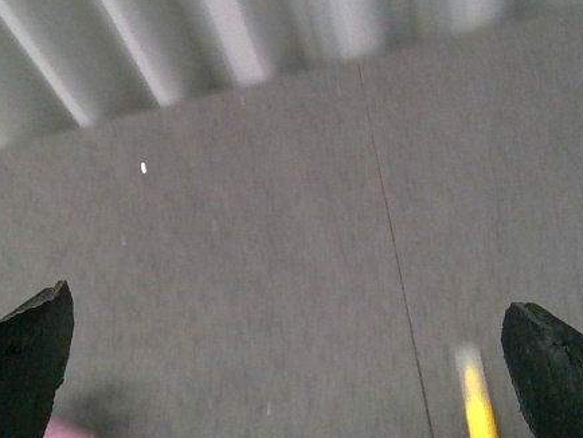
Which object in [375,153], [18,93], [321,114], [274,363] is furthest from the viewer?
[18,93]

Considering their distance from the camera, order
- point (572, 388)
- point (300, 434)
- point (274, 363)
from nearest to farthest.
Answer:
point (572, 388), point (300, 434), point (274, 363)

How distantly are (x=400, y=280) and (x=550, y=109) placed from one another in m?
0.214

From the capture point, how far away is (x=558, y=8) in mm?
571

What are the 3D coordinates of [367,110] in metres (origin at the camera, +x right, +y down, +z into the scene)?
(0.075, -0.109, 0.538)

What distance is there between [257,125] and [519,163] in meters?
0.254

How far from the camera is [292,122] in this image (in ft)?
1.816

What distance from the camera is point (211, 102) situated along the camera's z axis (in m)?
0.610

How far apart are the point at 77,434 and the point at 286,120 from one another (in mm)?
348

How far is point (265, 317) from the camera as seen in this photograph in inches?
16.38

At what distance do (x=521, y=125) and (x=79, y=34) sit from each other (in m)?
0.473

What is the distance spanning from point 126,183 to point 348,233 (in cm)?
25.0

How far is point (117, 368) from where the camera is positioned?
417 mm

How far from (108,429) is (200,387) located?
0.074 meters

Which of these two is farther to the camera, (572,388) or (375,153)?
(375,153)

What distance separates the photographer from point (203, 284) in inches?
17.71

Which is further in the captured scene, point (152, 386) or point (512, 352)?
point (152, 386)

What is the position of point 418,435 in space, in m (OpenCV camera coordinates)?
(0.077, 0.133, 0.341)

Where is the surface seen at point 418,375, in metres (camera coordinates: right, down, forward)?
(0.082, 0.102, 0.364)

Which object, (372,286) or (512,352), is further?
(372,286)

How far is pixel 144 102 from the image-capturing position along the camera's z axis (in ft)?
2.178

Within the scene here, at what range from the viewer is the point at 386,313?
1.300 ft

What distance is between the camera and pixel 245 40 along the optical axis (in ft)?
1.872
